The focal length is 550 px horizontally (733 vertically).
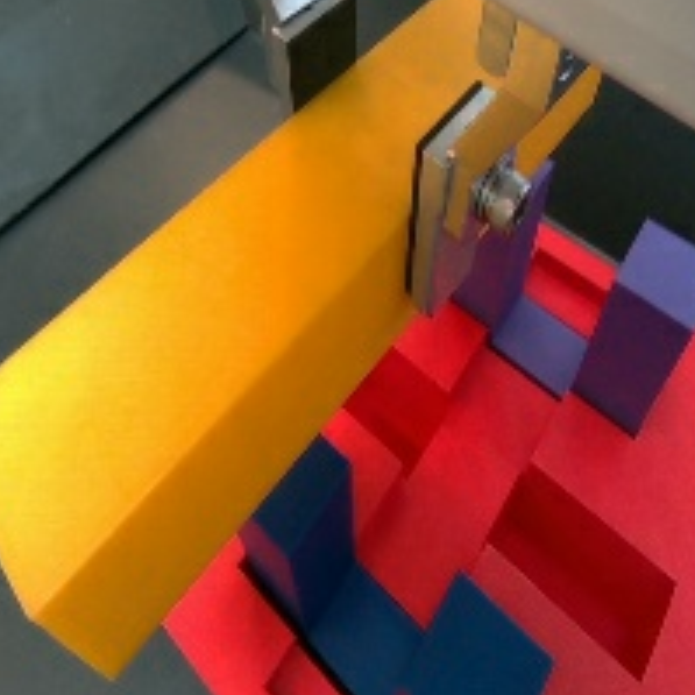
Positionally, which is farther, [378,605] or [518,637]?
[378,605]

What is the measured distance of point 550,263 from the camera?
283mm

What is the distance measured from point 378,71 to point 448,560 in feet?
0.487

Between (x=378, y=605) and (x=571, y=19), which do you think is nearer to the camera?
(x=571, y=19)

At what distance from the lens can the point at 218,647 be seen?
20.2cm

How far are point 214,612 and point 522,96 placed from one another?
6.84 inches

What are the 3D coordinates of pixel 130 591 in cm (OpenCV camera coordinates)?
(-3.9, 3.3, 9.9)

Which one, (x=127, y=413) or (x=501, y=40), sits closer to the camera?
(x=127, y=413)

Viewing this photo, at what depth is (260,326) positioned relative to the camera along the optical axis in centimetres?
10.5

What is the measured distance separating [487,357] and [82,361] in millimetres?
201

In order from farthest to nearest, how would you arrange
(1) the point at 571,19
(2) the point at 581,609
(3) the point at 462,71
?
(2) the point at 581,609 → (3) the point at 462,71 → (1) the point at 571,19

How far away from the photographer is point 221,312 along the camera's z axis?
10.7 cm

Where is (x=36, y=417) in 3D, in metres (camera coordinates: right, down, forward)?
(-0.056, 0.009, 0.097)

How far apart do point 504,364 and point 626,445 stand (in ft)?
0.194

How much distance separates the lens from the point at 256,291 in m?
0.110

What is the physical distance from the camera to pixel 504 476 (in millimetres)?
239

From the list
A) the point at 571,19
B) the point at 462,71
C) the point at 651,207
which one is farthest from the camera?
the point at 651,207

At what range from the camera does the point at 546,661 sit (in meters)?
0.145

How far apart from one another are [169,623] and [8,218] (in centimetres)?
28.5

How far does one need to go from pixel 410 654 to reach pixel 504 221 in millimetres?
145

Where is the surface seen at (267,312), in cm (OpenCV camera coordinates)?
(-1.6, -0.5, 10.7)

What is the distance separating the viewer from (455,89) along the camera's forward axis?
0.139 m

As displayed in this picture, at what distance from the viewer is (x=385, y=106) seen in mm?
136
